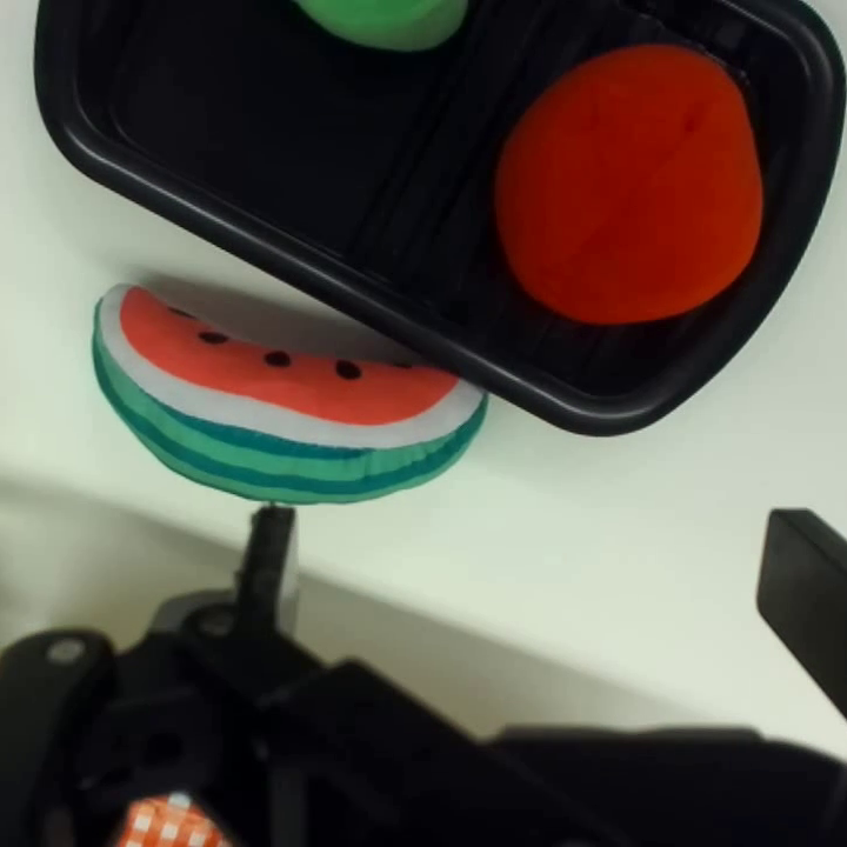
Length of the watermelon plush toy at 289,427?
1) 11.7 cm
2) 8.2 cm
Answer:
1
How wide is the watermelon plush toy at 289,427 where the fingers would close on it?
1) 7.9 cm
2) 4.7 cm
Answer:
2
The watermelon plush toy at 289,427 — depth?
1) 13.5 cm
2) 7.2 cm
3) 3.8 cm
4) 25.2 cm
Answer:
4
